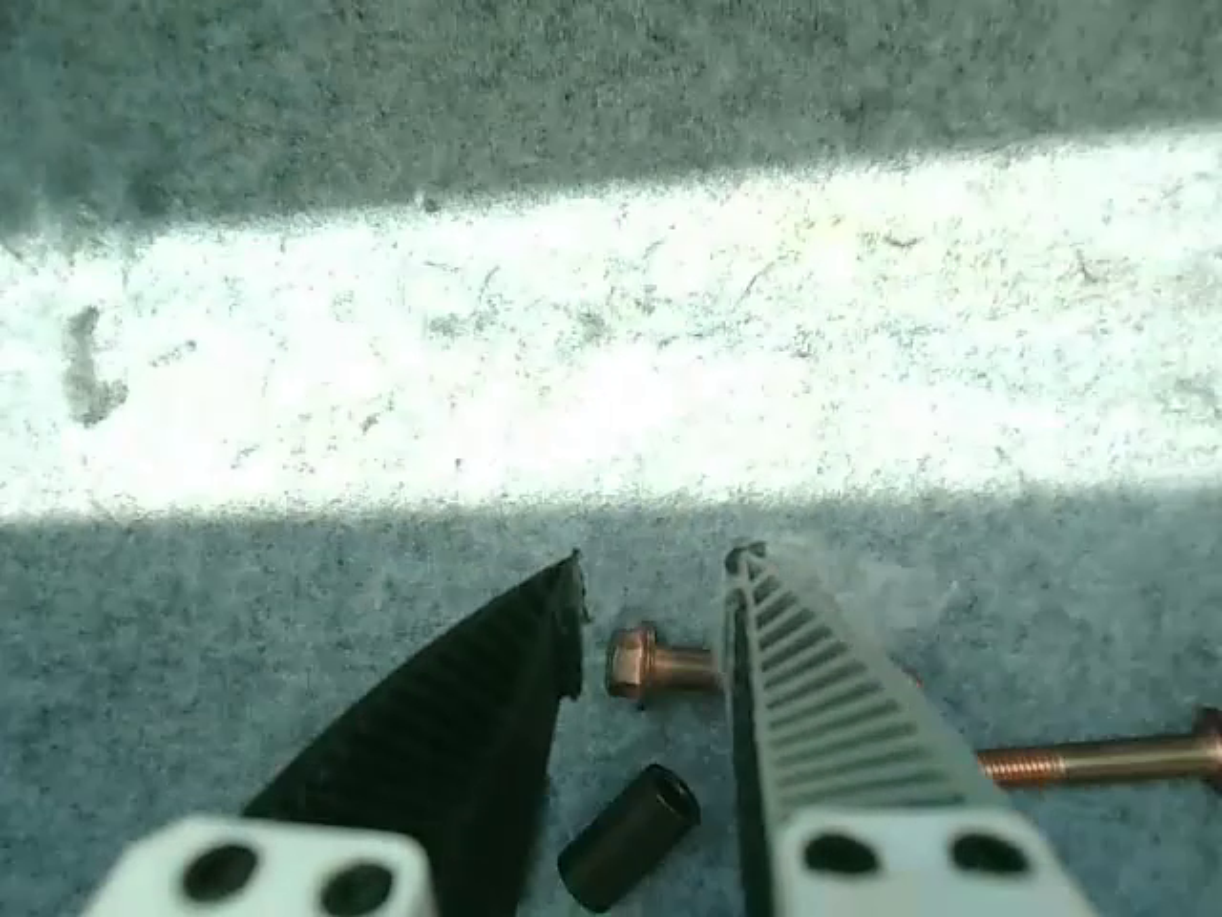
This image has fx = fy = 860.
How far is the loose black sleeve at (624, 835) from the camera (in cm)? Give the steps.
Actual size ≈ 1.7 cm
Edges: (601, 812), (655, 866)
Apparent size = √((655 - 601)² + (866 - 812)²) = 76 px
Distance from the camera = focal length · actual size / apparent size = 860 · 1.7 / 76 = 19.2 cm
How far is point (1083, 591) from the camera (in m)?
0.21
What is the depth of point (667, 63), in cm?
18.9
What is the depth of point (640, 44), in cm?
18.8
